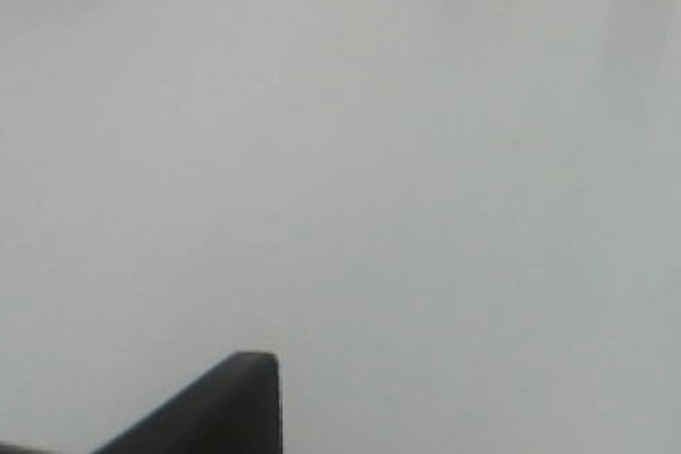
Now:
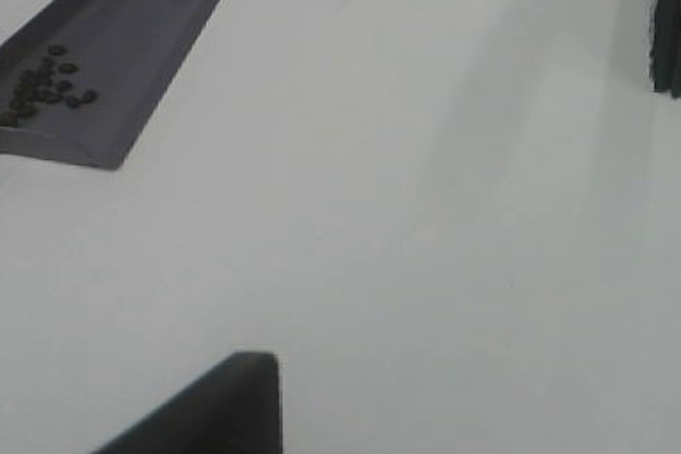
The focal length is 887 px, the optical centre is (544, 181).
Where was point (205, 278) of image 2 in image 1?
[197, 117]
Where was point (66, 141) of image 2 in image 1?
out of view
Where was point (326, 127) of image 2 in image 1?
out of view
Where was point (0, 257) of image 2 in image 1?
out of view
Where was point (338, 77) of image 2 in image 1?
out of view
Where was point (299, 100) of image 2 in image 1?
out of view
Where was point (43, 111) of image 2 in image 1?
out of view
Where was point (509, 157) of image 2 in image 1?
out of view
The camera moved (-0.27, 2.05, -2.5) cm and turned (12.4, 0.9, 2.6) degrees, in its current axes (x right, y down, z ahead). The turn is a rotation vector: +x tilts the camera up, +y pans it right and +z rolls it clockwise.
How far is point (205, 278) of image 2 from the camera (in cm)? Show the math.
Same point in image 1: (197, 117)
Lens distortion: small
With the camera's turn undone = (197, 117) rotated by (-12.4, -0.9, -2.6) degrees = (179, 327)
Shift in y = 327 - 278 = 49 px
Pixels from centre = 327 - 181 = 146 px
Depth = (focal length * move down - pixels from centre * move ahead) / shift = (887 * 2.05 - 146 * (-2.5)) / 49 = (1818.35 - (-365)) / 49 = 2183.35 / 49 = 44.6 cm
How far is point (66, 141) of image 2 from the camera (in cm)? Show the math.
Same point in image 1: out of view, so can't triangulate
Depth: about 50.2 cm
